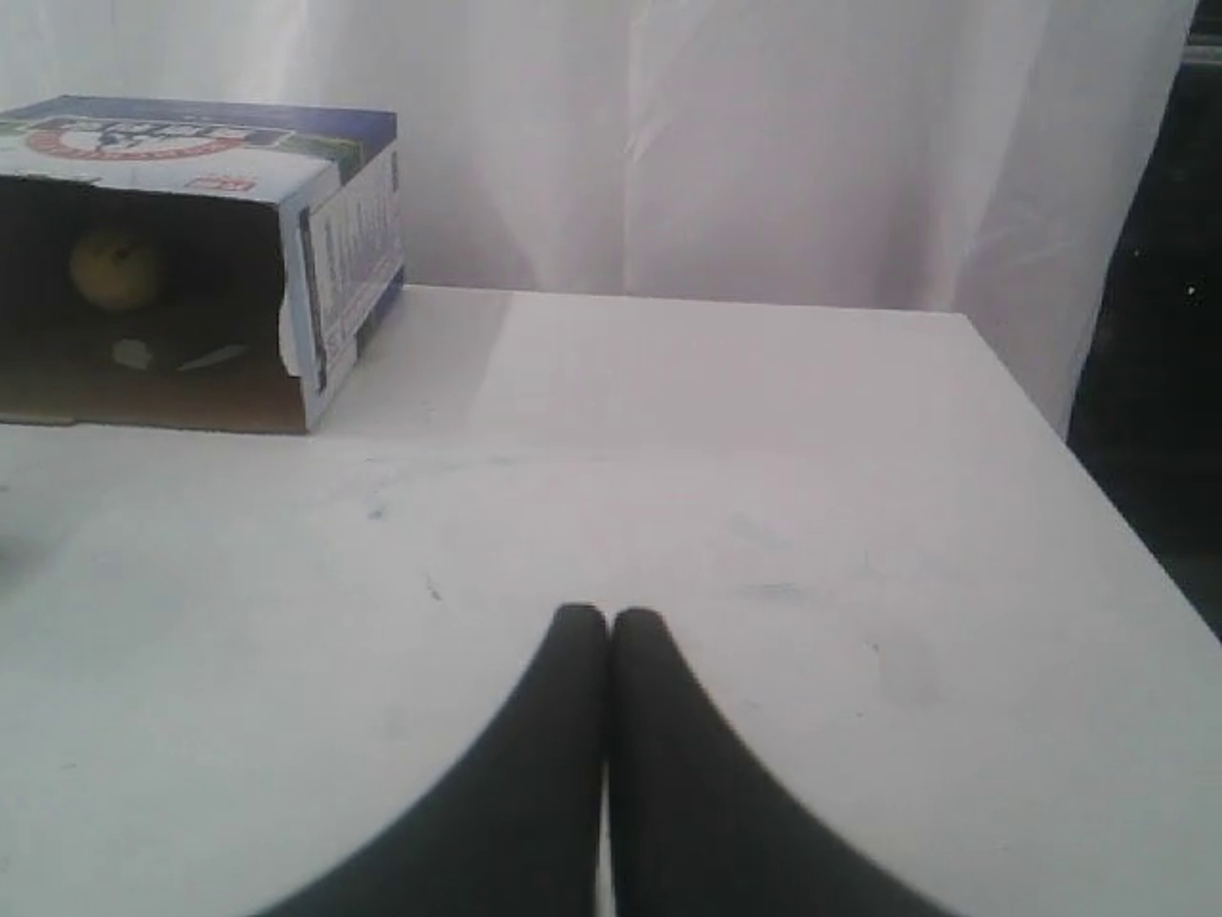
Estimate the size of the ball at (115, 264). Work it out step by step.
Actual size ≈ 5.8 cm
Edges: (115, 228), (115, 312)
Size in the image = 312 − 228 = 84 px
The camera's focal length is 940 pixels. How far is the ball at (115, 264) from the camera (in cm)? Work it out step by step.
Distance = focal length × actual size / size in the image = 940 × 5.8 / 84 = 64.9 cm
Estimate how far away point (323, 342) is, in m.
0.547
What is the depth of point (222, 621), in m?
0.399
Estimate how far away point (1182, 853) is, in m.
0.322
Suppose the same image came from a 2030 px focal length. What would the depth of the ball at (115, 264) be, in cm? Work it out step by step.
Distance = focal length × actual size / size in the image = 2030 × 5.8 / 84 = 140.2 cm
